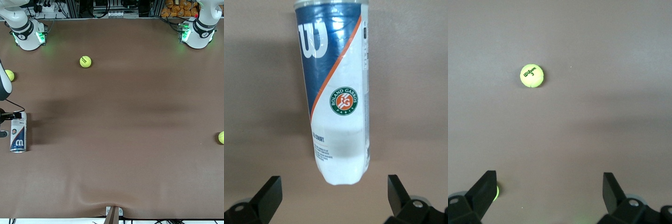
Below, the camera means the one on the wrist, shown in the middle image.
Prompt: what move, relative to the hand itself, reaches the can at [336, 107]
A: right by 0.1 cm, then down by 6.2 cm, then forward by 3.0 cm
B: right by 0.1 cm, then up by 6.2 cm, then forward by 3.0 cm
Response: B

